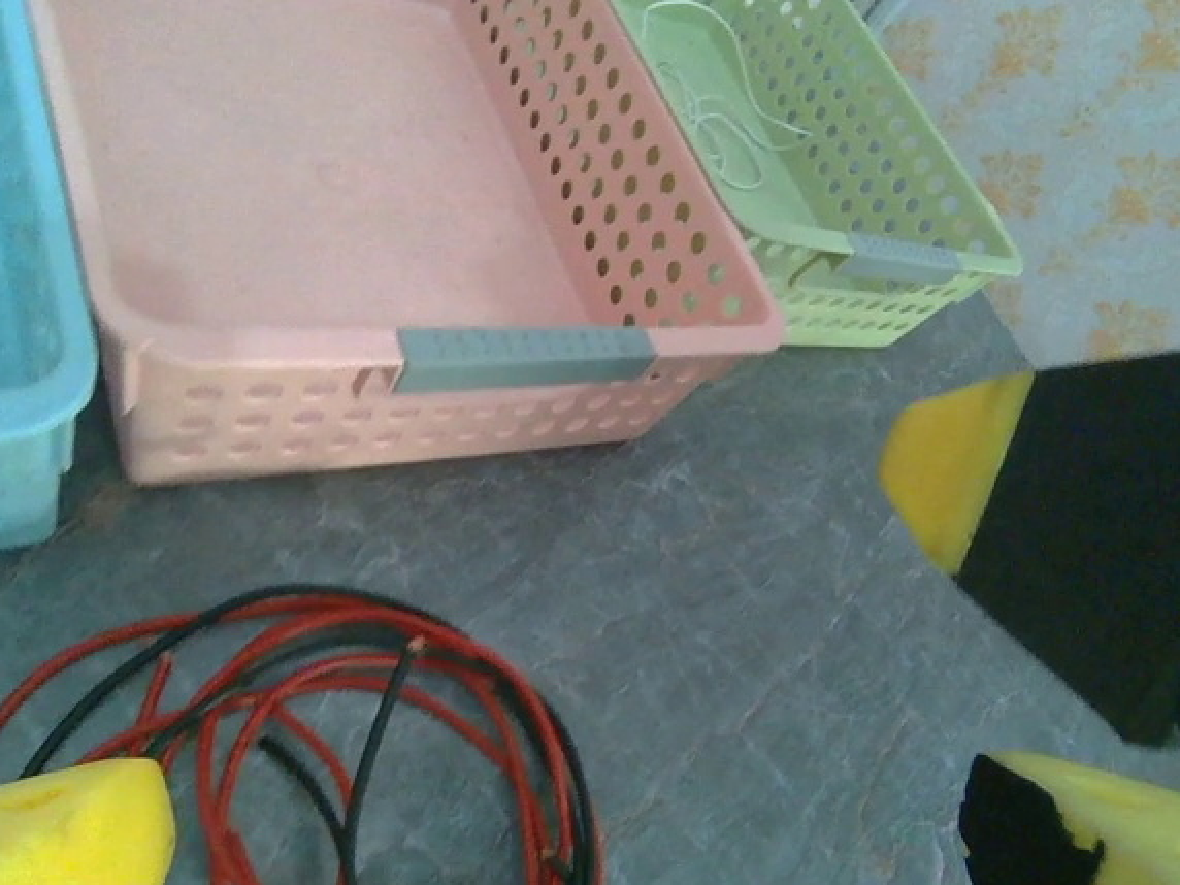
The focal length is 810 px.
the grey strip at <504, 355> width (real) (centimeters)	1.6
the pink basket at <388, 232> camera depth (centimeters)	32.6
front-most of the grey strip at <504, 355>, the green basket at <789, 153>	grey strip
